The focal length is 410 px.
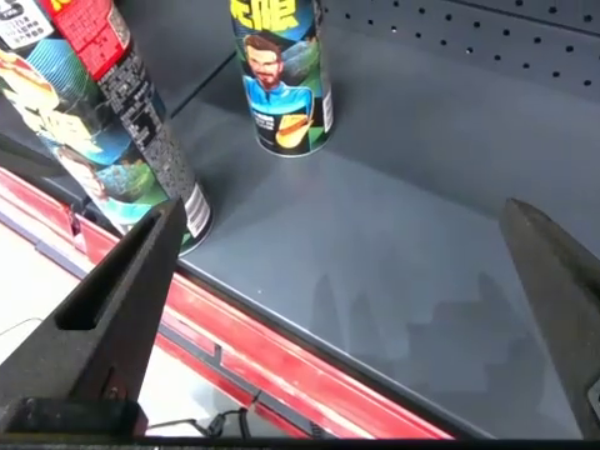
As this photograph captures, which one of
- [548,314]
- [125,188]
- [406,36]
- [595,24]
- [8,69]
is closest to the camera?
[548,314]

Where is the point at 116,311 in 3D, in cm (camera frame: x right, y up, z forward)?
(-3.5, -1.7, 7.9)

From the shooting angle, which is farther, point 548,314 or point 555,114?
point 555,114

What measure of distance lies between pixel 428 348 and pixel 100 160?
0.203 metres

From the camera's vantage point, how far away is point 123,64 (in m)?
0.176

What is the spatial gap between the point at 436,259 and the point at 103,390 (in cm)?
23.3

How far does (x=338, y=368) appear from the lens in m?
0.242

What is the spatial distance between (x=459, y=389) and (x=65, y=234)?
0.318 meters

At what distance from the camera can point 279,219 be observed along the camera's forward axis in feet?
0.976

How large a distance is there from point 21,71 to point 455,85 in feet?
1.035

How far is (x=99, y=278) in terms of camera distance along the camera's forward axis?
0.087 meters

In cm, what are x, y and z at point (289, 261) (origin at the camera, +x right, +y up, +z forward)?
(-0.7, -2.5, 27.9)

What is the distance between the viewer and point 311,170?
0.318 meters

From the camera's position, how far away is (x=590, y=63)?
12.29 inches

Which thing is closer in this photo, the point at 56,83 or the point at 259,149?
the point at 56,83

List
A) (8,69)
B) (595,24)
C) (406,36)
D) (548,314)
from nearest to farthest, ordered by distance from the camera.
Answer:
(548,314) < (8,69) < (595,24) < (406,36)

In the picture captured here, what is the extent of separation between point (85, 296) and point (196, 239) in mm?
206

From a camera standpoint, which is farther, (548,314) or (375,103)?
(375,103)

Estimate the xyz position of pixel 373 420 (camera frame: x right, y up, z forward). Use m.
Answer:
(0.044, -0.118, 0.246)

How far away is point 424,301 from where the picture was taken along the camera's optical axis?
0.256m

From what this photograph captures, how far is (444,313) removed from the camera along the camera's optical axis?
251 millimetres

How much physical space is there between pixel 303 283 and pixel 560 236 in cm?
18.7

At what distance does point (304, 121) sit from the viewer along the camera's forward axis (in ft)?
0.984
